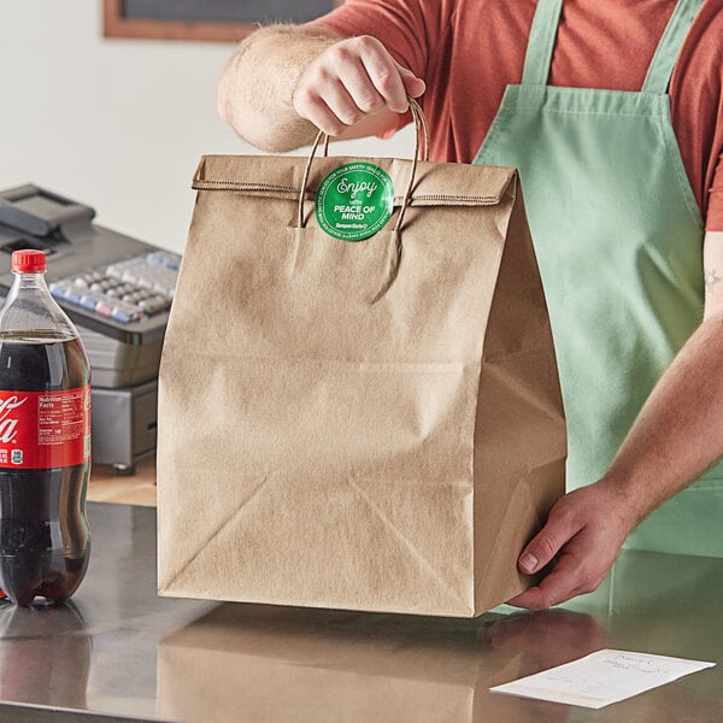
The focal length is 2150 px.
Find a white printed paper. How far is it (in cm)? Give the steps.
Position in the image: (601, 679)
Endpoints: (491, 688), (715, 664)
Size in the image = sqrt((715 - 491)**2 + (688 - 664)**2) = 225 px
Real size ~ 18.2 cm
Depth = focal length * real size / size in the image = 2150 * 18.2 / 225 = 173.9 cm
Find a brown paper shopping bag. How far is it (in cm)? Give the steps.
Position in the image: (357, 392)
Endpoints: (342, 605), (368, 160)
Size in the image = sqrt((368 - 342)**2 + (605 - 160)**2) = 446 px
Real size ~ 37.1 cm
Depth = focal length * real size / size in the image = 2150 * 37.1 / 446 = 178.8 cm
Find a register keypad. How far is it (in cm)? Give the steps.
Position in the image: (123, 287)
Endpoints: (53, 295), (176, 278)
Size in the image = sqrt((176 - 53)**2 + (295 - 278)**2) = 124 px
Real size ~ 16.1 cm
Depth = focal length * real size / size in the image = 2150 * 16.1 / 124 = 279.2 cm
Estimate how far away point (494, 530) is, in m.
1.780
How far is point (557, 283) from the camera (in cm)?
221.8
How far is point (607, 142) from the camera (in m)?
2.207
